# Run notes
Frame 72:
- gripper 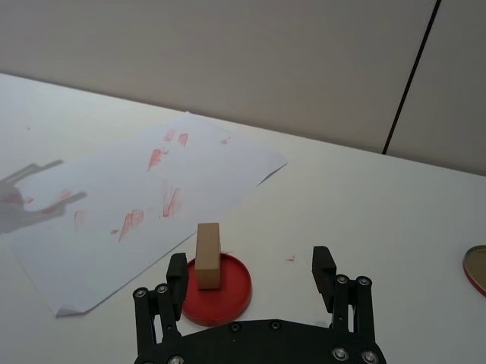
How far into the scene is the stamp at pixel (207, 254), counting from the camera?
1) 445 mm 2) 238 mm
2

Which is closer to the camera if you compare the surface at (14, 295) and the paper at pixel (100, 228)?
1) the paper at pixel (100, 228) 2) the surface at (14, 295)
2

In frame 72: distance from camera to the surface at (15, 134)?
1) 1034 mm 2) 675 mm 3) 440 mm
3

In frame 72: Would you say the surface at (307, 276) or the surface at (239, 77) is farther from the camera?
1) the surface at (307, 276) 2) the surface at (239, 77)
2

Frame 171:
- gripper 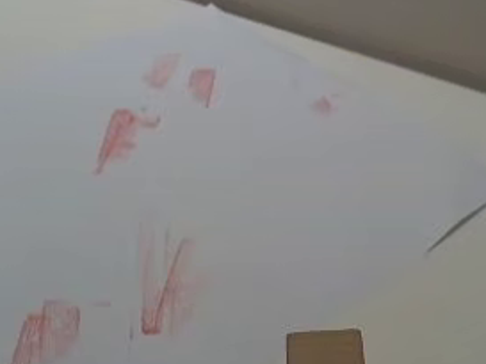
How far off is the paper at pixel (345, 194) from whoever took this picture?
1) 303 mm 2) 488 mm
1

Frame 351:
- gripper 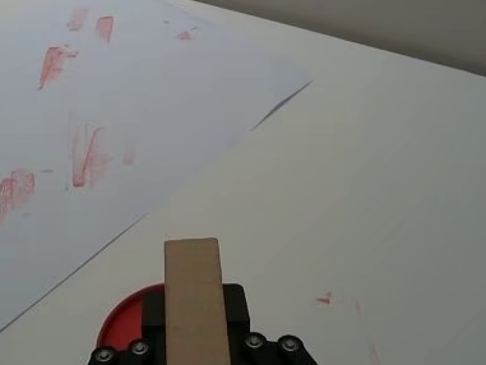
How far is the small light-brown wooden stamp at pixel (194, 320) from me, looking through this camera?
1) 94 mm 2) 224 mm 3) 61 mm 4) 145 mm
4

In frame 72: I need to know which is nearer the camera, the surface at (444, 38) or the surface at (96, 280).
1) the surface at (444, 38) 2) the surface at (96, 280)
2

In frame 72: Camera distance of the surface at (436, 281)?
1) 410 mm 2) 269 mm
2

